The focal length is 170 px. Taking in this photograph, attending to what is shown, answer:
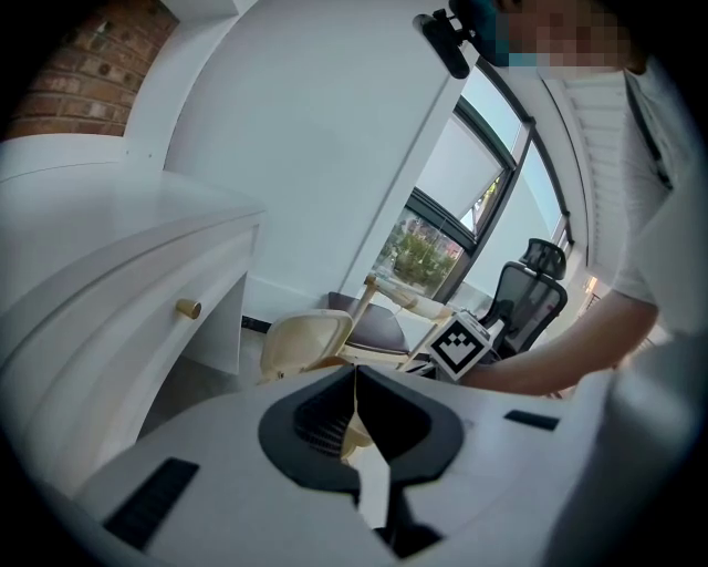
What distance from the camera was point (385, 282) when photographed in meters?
0.452

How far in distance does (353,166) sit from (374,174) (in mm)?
100

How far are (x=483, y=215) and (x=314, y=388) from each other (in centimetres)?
174.0

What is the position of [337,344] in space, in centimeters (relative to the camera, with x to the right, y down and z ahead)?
(-4.2, 16.0, 39.8)

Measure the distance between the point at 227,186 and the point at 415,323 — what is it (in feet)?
4.465

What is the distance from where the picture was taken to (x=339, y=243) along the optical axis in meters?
0.770

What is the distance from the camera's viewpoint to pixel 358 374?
9.5 cm

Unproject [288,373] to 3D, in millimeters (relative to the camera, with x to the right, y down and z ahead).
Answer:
(-168, 235, 374)

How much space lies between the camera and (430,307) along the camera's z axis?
47.1 cm

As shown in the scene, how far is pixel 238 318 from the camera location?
47.5cm

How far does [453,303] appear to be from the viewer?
1.561 m

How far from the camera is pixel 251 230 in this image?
30.7cm

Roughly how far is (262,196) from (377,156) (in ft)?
1.730

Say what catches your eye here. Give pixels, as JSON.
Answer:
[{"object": "tall window", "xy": [444, 227]}, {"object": "black office chair", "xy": [529, 289]}]

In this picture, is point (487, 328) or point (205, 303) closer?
point (205, 303)

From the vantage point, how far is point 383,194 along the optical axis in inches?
28.03

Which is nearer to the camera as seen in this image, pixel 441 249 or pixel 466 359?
pixel 466 359

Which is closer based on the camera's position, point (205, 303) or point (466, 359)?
point (466, 359)
